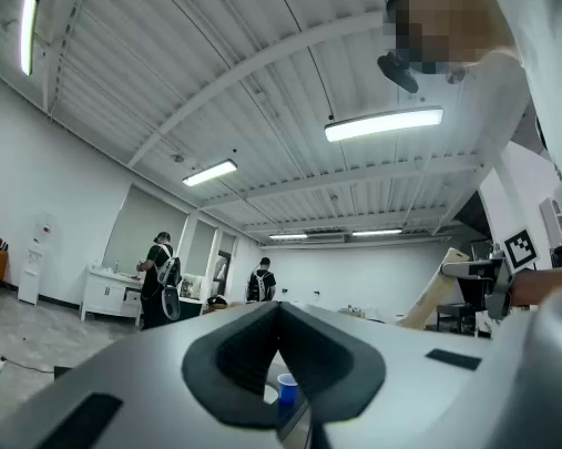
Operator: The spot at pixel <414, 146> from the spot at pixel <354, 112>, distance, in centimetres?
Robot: 102.7
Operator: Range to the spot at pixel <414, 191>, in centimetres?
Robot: 262.6
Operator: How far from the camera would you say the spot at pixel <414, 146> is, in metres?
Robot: 1.799
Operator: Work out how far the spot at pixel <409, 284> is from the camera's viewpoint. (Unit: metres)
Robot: 3.774
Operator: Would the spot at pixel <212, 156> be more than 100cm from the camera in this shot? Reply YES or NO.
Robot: YES
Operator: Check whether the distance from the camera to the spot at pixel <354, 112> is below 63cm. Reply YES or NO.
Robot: NO
